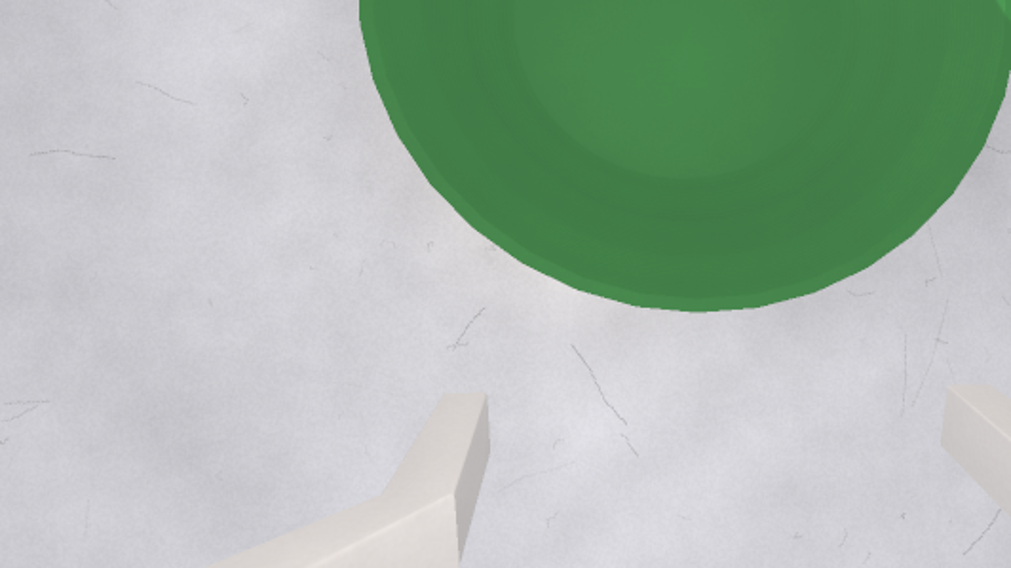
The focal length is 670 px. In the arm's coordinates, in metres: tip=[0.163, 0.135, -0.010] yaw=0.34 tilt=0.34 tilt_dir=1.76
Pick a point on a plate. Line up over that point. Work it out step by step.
Plate: pixel (690, 78)
Going straight down, the gripper lands at: (665, 383)
Error right in the image ≈ 0.008 m
Error up in the image ≈ 0.077 m
Image right, in the arm's axes = (cos(yaw), sin(yaw)) = (cos(0.34), sin(0.34)) = (0.943, 0.333)
Image up, in the arm's axes = (-sin(yaw), cos(yaw)) = (-0.333, 0.943)
Move = error right × image right + error up × image up = 0.008 × (0.943, 0.333) + 0.077 × (-0.333, 0.943) = (-0.018, 0.075) m
Goal = tip + move = (0.163, 0.135) + (-0.018, 0.075) = (0.145, 0.210) m
Distance to move = √((-0.018)² + 0.075²) = 0.077 m
Lined up before moving (within 0.02 m)? 0.077 ≥ 0.02, so no
